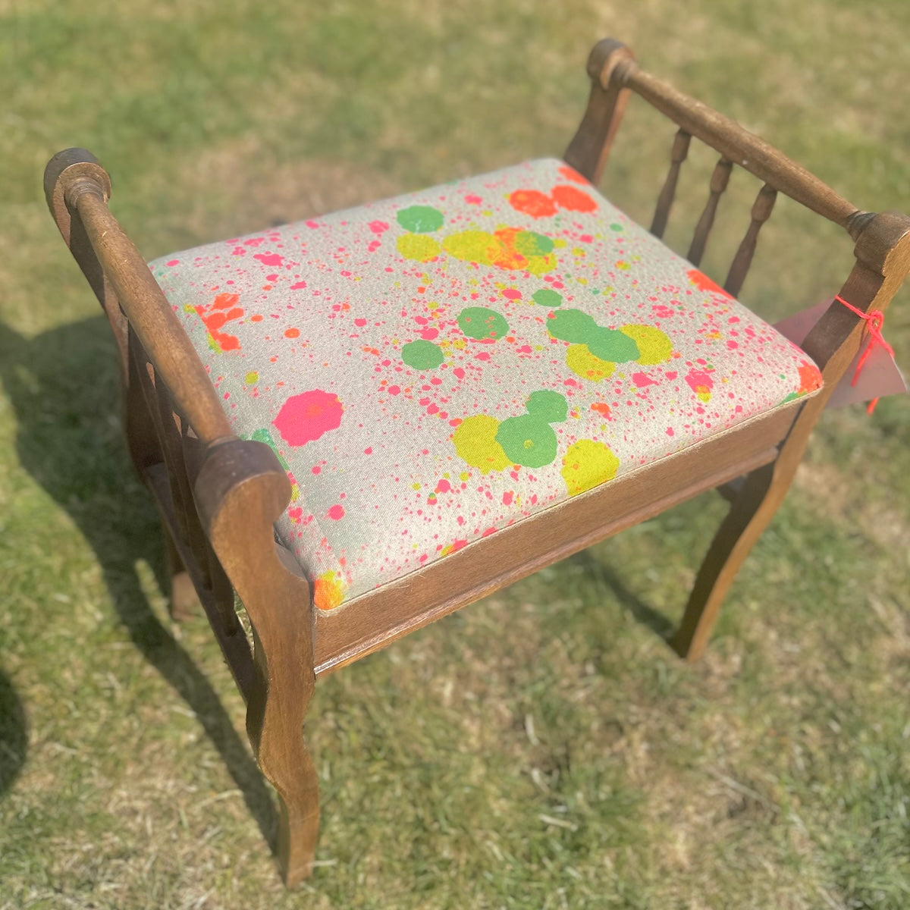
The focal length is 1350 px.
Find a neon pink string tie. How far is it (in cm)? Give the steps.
Location: (873, 340)
Edges: (866, 313), (874, 409)
Span in pixels = sqrt((874 - 866)**2 + (409 - 313)**2) = 96 px
True span ~ 9.0 cm
Distance = focal length * true span / span in pixels = 1350 * 9.0 / 96 = 126.6 cm
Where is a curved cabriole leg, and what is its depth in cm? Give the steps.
Location: (276, 632)
Edges: (236, 440), (305, 877)
Span in pixels = sqrt((305 - 236)**2 + (877 - 440)**2) = 442 px
True span ~ 34.0 cm
Distance = focal length * true span / span in pixels = 1350 * 34.0 / 442 = 103.8 cm
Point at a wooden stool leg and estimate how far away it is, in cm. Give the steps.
Location: (288, 765)
Edges: (254, 636), (301, 880)
Span in pixels = sqrt((301 - 254)**2 + (880 - 636)**2) = 248 px
True span ~ 21.8 cm
Distance = focal length * true span / span in pixels = 1350 * 21.8 / 248 = 118.7 cm
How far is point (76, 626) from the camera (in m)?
1.582
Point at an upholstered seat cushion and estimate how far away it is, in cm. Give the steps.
Location: (465, 360)
Edges: (214, 383), (788, 342)
Span in pixels = sqrt((788 - 214)**2 + (383 - 342)**2) = 575 px
True span ~ 51.6 cm
Distance = focal length * true span / span in pixels = 1350 * 51.6 / 575 = 121.1 cm
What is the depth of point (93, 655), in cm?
155.9
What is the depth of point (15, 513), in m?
1.684
